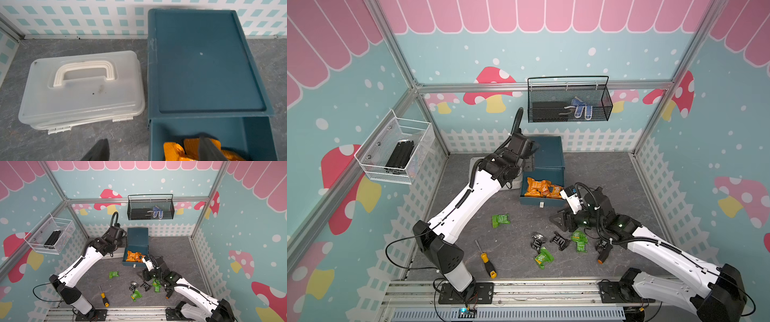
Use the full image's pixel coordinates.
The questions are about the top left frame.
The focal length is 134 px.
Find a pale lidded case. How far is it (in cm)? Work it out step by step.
Location: (82, 89)
Opposite edges: (22, 98), (143, 87)
Apparent size = sqrt((143 - 22)^2 + (98 - 87)^2) = 121 px
Physical size: about 25.6 cm
Distance from the camera = focal length * physical size / apparent size = 134 * 25.6 / 121 = 28.4 cm
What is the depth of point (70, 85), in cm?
29.9
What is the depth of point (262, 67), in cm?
49.1
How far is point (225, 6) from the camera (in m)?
0.459
